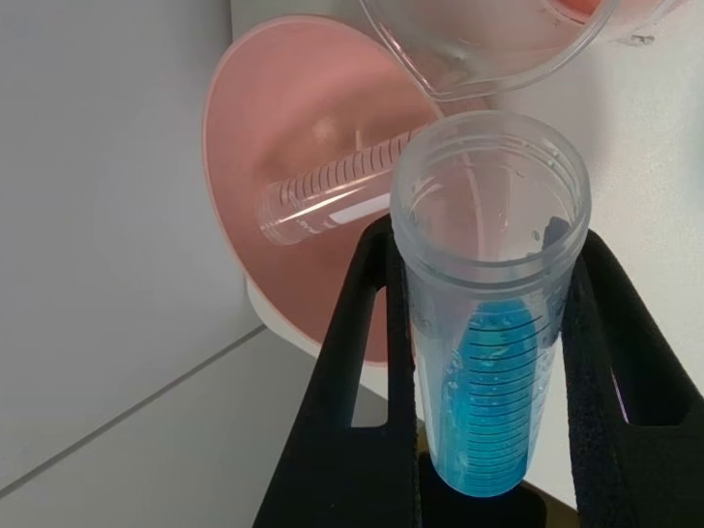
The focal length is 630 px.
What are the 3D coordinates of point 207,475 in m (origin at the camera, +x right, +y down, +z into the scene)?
(-0.114, 0.169, 0.519)

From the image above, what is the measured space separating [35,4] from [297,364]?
0.359 m

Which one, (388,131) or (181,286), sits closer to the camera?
(388,131)

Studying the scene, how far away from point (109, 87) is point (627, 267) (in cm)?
26.3

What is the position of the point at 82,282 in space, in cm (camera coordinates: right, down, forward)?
(-14.3, 1.0, 35.4)

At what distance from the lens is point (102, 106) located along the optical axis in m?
0.324

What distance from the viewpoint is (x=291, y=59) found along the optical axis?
26.6 centimetres

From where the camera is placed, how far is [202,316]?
0.439 meters

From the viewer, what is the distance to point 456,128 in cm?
11.6

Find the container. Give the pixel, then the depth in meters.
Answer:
(485, 21), 0.205 meters

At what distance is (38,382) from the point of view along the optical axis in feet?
1.172

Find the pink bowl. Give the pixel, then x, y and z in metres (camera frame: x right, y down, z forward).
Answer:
(281, 106), at (-0.032, -0.074, 0.298)

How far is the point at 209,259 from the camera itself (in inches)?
16.62

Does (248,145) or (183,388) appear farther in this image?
(183,388)

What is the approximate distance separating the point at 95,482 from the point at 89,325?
11.8 centimetres

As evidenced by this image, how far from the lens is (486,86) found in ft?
0.521

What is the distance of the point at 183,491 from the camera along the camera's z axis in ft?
1.639

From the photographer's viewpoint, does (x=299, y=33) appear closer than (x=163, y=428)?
Yes

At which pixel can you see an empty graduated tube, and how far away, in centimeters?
(334, 194), 28.6 centimeters

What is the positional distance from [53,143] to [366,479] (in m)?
0.289
